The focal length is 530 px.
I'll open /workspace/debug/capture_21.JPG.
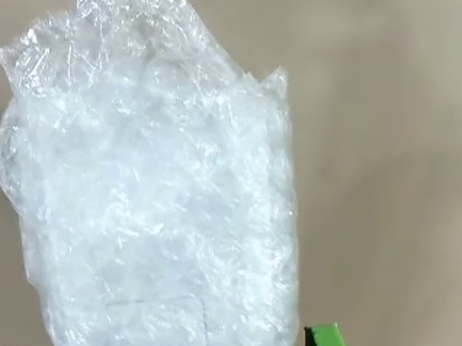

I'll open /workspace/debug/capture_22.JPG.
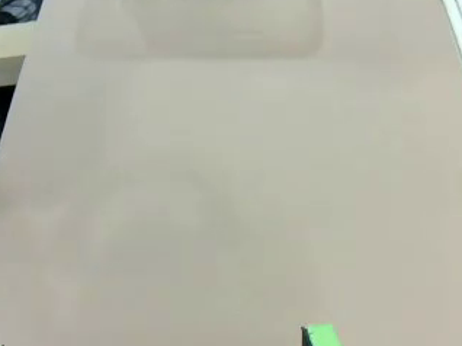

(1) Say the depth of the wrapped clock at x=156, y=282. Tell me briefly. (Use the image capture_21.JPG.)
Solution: Somewhere near 104 millimeters.
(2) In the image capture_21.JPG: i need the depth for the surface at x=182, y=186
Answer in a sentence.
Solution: It's roughly 102 millimeters from the lens.
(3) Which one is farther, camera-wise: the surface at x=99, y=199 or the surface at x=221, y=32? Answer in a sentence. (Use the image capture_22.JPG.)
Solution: That's the surface at x=221, y=32.
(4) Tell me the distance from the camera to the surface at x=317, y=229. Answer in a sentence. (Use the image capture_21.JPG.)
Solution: The surface at x=317, y=229 sits about 189 millimeters away.
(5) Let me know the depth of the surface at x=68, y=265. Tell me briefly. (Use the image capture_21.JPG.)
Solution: 102 millimeters or so.
